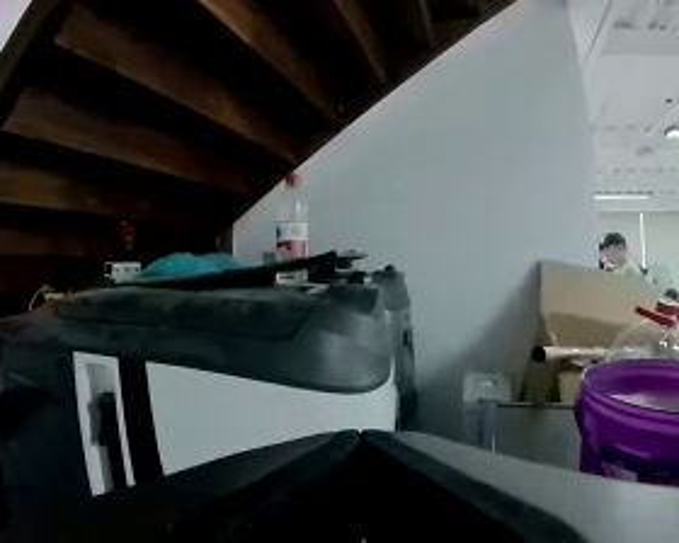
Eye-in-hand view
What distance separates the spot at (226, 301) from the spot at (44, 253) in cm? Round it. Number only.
125
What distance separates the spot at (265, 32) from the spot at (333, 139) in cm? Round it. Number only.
68
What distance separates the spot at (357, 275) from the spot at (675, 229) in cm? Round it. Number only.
598
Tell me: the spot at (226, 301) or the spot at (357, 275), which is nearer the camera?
spot at (226, 301)
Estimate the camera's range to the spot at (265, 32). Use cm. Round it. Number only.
99
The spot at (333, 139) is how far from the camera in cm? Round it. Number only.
163
